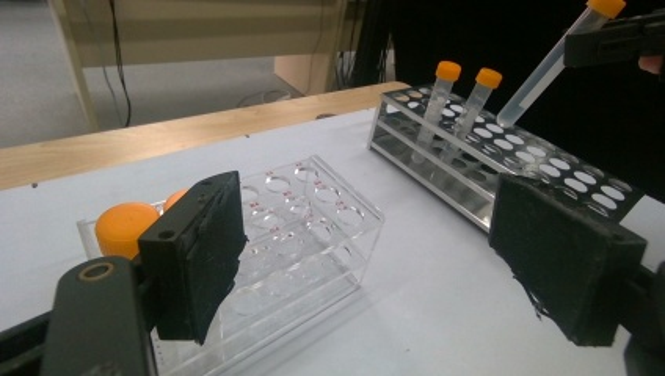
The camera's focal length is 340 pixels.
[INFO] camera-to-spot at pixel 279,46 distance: 1642 mm
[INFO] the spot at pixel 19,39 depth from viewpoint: 2167 mm
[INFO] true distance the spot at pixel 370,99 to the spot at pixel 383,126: 225 mm
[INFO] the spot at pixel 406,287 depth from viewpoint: 268 mm
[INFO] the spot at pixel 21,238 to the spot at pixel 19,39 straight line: 2795 mm
